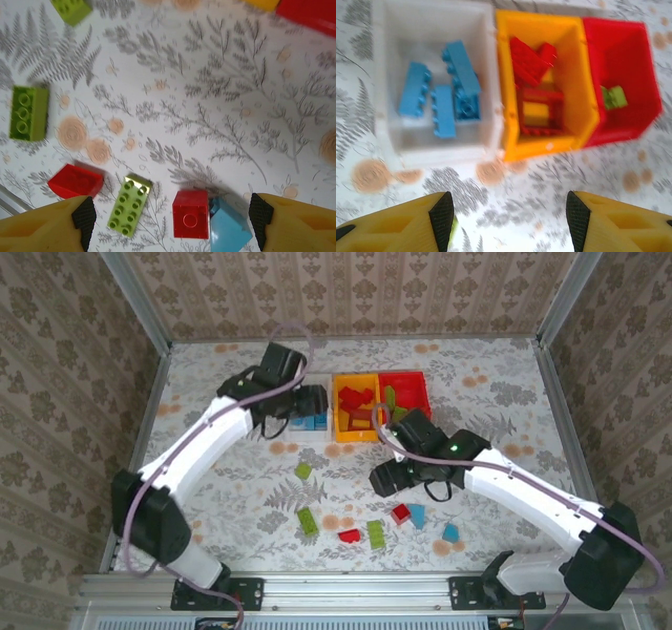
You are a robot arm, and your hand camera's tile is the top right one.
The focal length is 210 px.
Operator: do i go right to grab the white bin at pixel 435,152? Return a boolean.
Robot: False
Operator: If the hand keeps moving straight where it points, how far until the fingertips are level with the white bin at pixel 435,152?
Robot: 0.122 metres.
